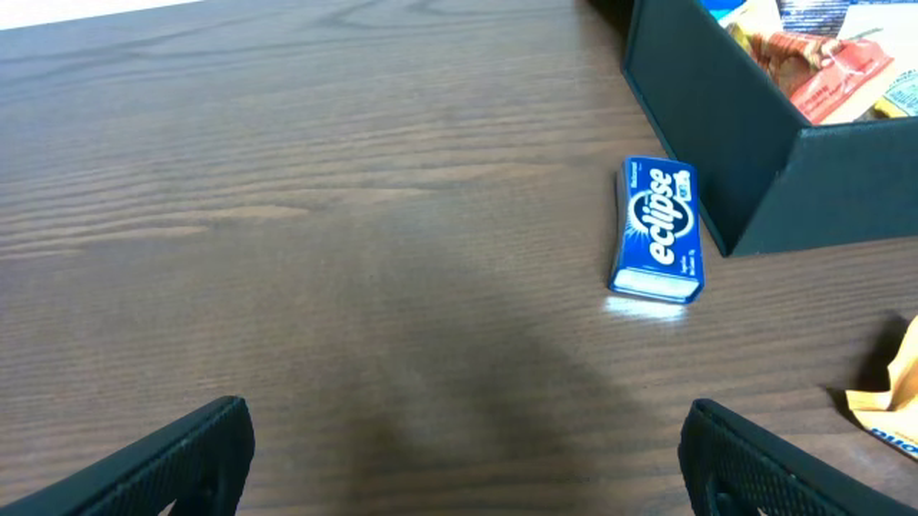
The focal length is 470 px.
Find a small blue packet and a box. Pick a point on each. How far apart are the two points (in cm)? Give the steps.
Small blue packet: pixel (657, 271), depth: about 21.0 cm
Box: pixel (808, 187), depth: about 19.8 cm
Gap across the image: about 7.0 cm
Depth gap = 21.0 - 19.8 = 1.2 cm
Straight-line distance = sqrt(gap across the image^2 + depth gap^2) = sqrt(7.0^2 + 1.2^2) = 7.1 cm
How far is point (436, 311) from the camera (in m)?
0.230
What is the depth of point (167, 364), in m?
0.222
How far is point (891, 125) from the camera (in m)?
0.174
